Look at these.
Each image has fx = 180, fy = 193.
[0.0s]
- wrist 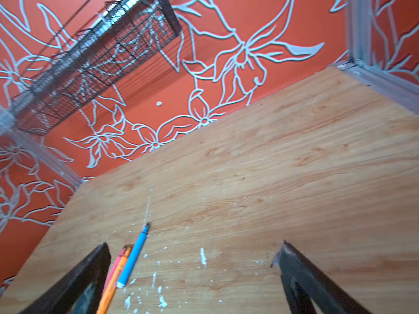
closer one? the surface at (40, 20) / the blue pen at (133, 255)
the blue pen at (133, 255)
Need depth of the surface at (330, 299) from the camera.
~2.6 inches
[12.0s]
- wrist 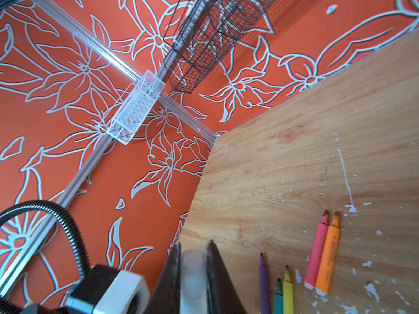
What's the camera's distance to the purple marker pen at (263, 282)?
~13.8 inches
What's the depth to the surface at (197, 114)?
~34.7 inches
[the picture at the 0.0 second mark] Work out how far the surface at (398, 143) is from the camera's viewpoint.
~11.3 inches
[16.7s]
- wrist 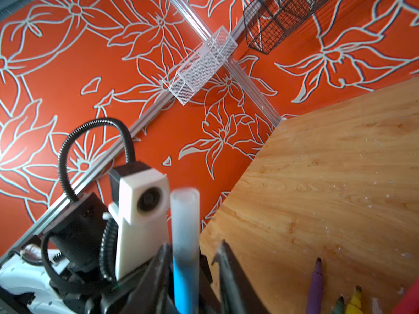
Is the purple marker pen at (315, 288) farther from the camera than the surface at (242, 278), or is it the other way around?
the purple marker pen at (315, 288)
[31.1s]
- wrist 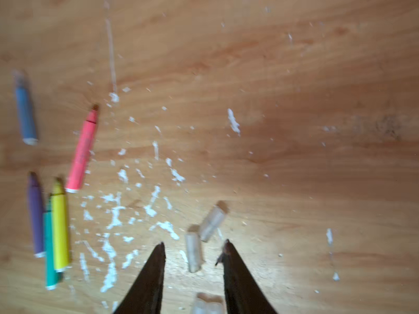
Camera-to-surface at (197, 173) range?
~8.2 inches
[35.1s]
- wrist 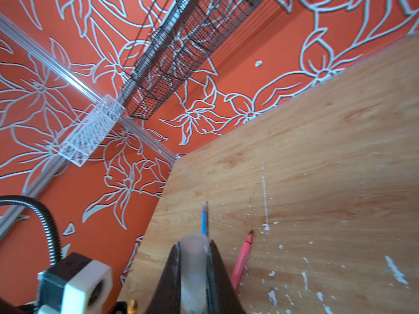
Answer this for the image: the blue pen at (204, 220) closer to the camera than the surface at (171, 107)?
yes
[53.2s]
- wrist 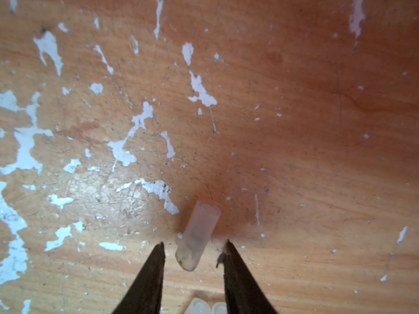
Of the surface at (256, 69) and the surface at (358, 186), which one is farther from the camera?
the surface at (358, 186)
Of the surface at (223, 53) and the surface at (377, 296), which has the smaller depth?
the surface at (223, 53)
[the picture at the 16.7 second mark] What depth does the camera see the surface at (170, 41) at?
~27.6 inches
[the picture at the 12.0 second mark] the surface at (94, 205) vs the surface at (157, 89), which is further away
the surface at (157, 89)
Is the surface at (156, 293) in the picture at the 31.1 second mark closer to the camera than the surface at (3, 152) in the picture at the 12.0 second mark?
yes
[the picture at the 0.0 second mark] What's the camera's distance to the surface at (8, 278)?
~22.2 inches
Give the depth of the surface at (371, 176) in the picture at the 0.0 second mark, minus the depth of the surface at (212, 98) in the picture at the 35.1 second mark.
-15.0 inches
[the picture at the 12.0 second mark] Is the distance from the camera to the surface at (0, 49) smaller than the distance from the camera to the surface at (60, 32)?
yes
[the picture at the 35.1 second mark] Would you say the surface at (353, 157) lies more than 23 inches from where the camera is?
no
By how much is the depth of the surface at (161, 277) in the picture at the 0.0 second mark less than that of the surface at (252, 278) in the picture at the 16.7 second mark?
2.6 inches
